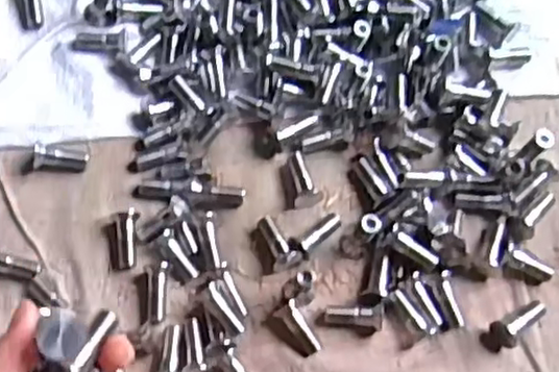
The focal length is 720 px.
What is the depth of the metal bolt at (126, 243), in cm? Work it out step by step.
Edge pixels: (129, 207), (129, 269)
Actual size ≈ 3.9 cm
Size in pixels = 269 − 207 = 62 px
Depth = focal length × actual size ÷ size in pixels = 720 × 3.9 ÷ 62 = 45.3 cm
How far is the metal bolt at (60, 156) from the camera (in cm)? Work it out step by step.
Edge pixels: (30, 157), (88, 160)
Actual size ≈ 3.8 cm
Size in pixels = √((88 − 30)² + (160 − 157)²) = 58 px
Depth = focal length × actual size ÷ size in pixels = 720 × 3.8 ÷ 58 = 47.2 cm
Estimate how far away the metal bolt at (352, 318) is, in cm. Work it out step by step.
Edge pixels: (319, 322), (383, 319)
Actual size ≈ 3.9 cm
Size in pixels = √((383 − 319)² + (322 − 319)²) = 64 px
Depth = focal length × actual size ÷ size in pixels = 720 × 3.9 ÷ 64 = 43.9 cm
